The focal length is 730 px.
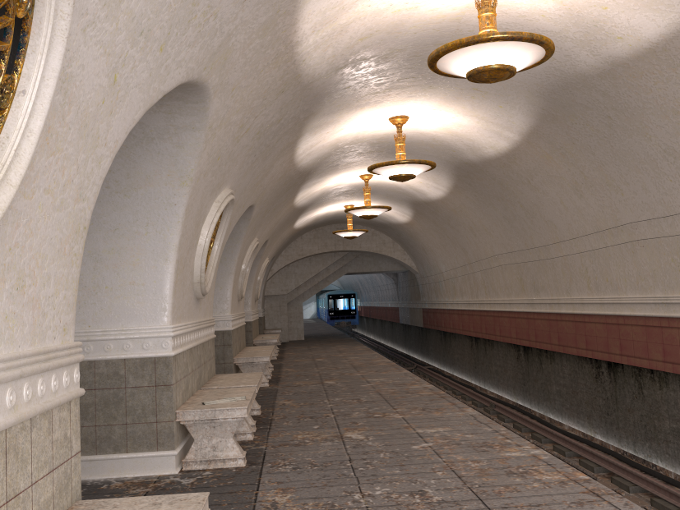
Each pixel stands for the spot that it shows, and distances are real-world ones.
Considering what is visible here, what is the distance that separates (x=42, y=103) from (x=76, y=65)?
1.53 ft

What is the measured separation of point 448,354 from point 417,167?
12.9m

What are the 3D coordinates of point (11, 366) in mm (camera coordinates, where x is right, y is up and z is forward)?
(-1188, -403, 2639)

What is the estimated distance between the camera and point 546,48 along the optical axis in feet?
18.4

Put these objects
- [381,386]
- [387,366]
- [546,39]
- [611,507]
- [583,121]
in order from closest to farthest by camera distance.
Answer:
[611,507]
[546,39]
[583,121]
[381,386]
[387,366]

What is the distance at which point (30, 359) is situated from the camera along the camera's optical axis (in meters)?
2.84

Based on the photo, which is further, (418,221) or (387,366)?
(418,221)

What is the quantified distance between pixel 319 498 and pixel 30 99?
11.9ft

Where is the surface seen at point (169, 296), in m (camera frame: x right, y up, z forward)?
(-1.45, -0.36, 6.22)

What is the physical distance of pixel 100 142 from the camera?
344 centimetres

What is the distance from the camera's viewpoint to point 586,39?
696 centimetres

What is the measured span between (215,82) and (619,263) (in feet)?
22.9

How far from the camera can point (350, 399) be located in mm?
10132

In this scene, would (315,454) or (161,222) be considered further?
(315,454)

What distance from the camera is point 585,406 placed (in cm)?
1187

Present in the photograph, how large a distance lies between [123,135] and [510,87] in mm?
6111

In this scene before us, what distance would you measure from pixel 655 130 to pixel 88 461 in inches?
252

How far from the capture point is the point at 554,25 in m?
6.89

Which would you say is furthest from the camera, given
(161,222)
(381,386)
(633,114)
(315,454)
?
(381,386)

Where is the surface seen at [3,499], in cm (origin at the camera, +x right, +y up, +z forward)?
(-118, -86, 257)

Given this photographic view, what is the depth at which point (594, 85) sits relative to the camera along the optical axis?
306 inches

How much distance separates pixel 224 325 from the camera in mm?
12151

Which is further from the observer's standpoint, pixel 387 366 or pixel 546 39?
pixel 387 366
